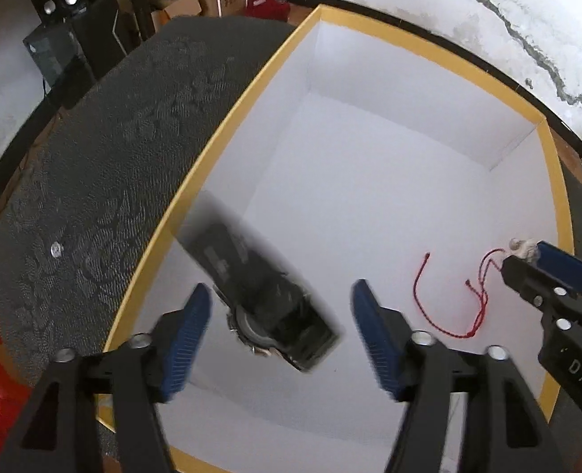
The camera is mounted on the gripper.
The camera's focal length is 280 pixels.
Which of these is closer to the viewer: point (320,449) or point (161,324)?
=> point (161,324)
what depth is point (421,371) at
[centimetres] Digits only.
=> 6.5
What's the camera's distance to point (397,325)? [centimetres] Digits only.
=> 8.6
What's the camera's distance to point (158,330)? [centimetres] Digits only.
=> 8.0
